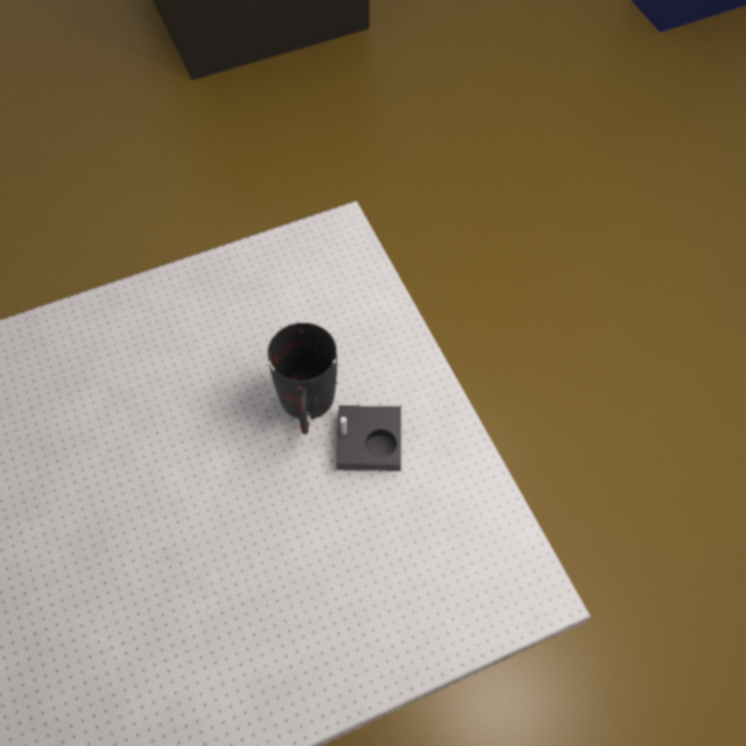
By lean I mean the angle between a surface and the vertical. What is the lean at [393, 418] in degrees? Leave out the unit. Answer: 90
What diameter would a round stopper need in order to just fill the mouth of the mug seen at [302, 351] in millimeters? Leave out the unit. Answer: 87
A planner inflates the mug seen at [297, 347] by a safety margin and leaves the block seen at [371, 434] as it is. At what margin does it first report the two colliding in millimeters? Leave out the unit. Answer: 10
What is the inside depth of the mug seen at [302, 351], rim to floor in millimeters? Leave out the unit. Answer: 112
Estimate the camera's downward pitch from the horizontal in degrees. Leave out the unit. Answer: 60
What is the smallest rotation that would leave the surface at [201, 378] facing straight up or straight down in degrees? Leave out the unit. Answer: 0
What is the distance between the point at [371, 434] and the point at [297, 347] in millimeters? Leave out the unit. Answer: 154
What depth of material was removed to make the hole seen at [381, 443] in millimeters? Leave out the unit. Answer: 18
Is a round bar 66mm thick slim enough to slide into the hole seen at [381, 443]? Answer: Nope
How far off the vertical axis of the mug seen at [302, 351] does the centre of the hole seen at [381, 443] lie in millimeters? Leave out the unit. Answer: 131
